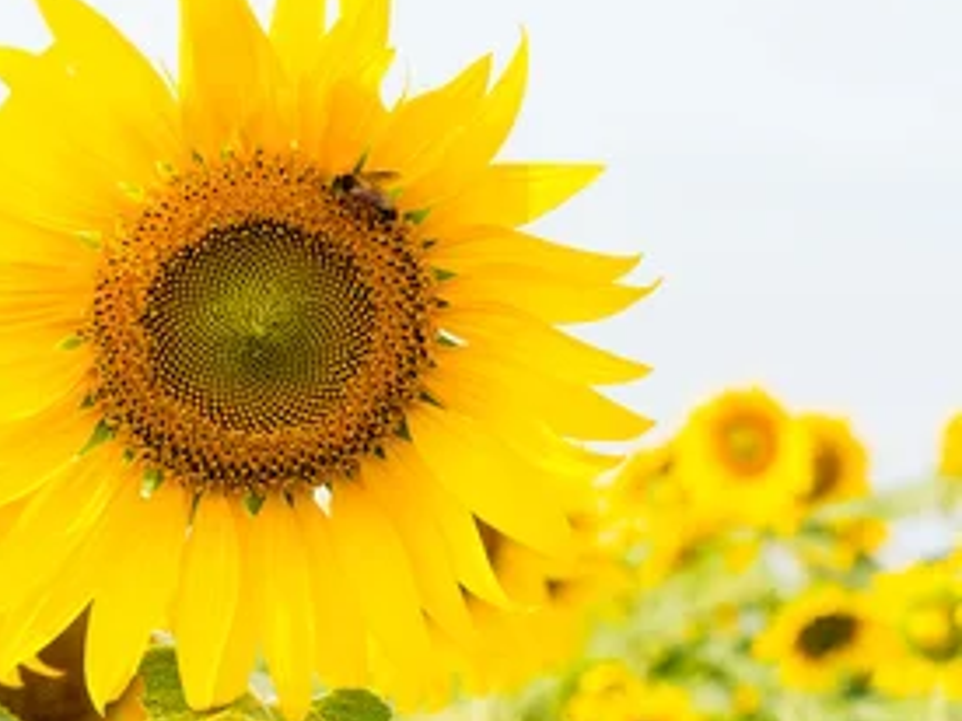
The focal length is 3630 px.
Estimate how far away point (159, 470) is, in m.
1.045
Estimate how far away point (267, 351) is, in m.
1.054
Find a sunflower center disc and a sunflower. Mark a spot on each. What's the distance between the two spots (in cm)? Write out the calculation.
Sunflower center disc: pixel (260, 327), depth ≈ 104.9 cm
Sunflower: pixel (246, 341), depth ≈ 105.1 cm
Gap in the image plane ≈ 0.6 cm
Depth gap = 105.1 - 104.9 = 0.2 cm
Distance = √(gap in the image plane² + depth gap²) = √(0.6² + 0.2²) = 0.6 cm
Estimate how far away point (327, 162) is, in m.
1.026
